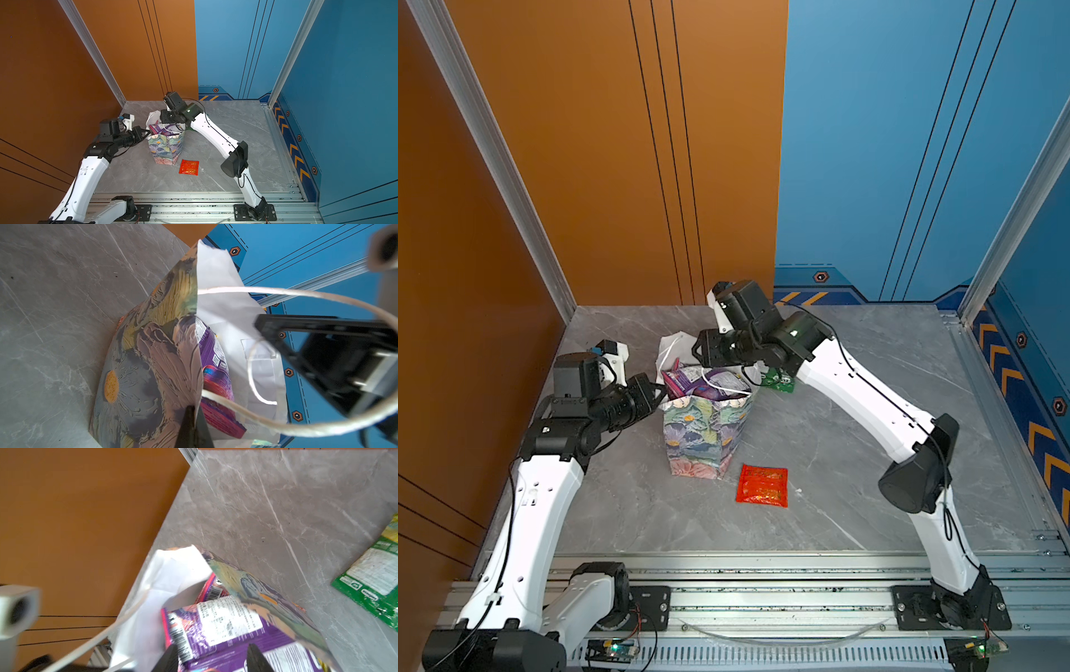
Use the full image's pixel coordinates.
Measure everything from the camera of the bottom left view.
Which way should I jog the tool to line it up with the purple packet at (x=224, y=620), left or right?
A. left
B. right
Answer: B
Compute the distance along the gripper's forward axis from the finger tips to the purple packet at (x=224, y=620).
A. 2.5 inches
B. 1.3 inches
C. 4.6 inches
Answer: A
